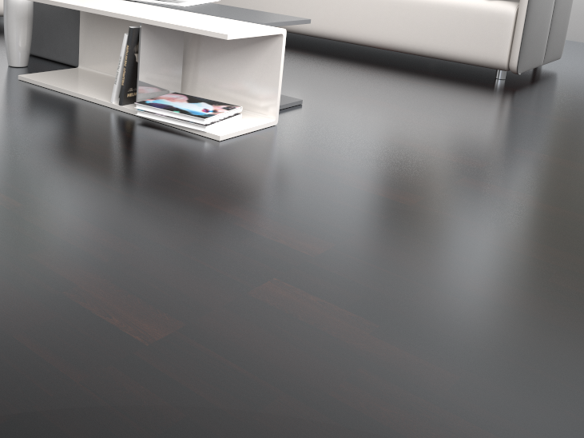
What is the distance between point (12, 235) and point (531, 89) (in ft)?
8.59

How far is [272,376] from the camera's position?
3.39ft

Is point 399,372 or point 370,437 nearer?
point 370,437

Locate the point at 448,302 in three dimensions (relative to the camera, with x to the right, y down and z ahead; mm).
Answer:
(272, 141, 1289)

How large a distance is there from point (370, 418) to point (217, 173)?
93 cm

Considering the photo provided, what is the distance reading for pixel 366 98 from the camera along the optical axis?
276 centimetres

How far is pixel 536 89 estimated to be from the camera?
129 inches

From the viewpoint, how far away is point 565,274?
4.75ft

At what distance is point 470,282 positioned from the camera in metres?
1.37

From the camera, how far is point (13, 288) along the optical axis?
117cm

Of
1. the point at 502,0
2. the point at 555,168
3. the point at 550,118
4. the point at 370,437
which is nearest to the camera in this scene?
the point at 370,437

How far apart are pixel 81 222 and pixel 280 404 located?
0.65 m

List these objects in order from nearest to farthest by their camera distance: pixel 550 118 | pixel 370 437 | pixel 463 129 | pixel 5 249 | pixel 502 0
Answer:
1. pixel 370 437
2. pixel 5 249
3. pixel 463 129
4. pixel 550 118
5. pixel 502 0

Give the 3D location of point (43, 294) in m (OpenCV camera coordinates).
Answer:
(-0.40, 0.12, 1.16)

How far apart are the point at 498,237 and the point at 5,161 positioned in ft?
3.84

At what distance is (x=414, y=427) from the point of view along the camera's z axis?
971mm

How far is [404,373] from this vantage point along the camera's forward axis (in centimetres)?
108

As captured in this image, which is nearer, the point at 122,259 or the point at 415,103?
the point at 122,259

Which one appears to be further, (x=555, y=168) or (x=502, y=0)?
(x=502, y=0)

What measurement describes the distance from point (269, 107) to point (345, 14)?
1.67 metres

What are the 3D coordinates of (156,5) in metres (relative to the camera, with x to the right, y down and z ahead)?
(-0.49, -0.77, 2.46)

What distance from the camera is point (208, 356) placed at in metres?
1.06

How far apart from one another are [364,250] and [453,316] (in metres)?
0.26
